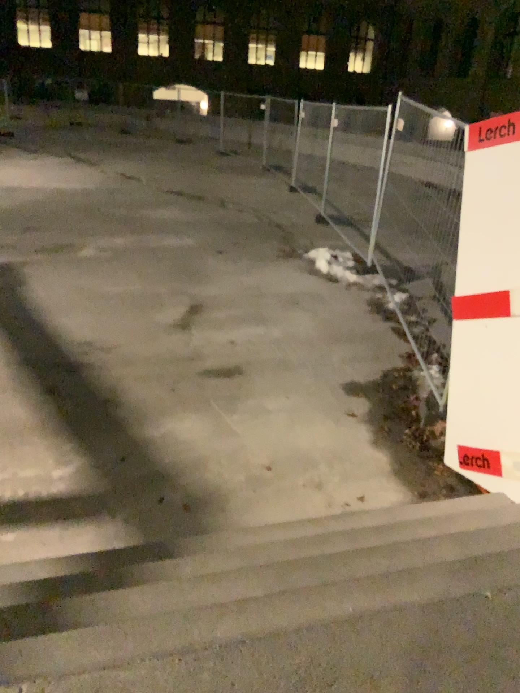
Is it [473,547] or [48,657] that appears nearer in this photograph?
[48,657]

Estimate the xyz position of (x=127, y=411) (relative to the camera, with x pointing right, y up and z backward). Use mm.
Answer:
(-936, -516, -4137)

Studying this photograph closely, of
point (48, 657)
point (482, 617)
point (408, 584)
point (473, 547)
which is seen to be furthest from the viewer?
point (473, 547)

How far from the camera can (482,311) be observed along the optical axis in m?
3.45

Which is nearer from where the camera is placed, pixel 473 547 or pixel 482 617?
pixel 482 617

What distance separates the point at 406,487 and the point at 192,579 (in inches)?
67.7

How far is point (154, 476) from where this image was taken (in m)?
3.53

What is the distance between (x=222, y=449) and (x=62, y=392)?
1.32 metres

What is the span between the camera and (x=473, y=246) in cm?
344

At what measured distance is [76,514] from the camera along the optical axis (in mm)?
3164

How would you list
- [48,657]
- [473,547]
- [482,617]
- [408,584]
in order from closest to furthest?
[48,657], [482,617], [408,584], [473,547]

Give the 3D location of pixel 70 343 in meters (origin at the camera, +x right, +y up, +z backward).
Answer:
(-1.62, -0.04, -4.99)

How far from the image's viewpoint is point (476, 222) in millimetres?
3402

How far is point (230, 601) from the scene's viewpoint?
6.51 ft

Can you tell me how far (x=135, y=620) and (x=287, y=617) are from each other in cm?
49

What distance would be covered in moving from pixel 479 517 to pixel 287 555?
106 cm

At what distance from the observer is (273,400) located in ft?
14.6

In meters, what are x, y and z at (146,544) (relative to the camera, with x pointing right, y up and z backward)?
(-0.54, -0.99, -2.80)

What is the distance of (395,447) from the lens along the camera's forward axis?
3.97 meters

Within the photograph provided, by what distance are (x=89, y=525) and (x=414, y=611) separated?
194 cm

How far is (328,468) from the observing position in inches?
146

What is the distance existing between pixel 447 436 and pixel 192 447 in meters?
1.65
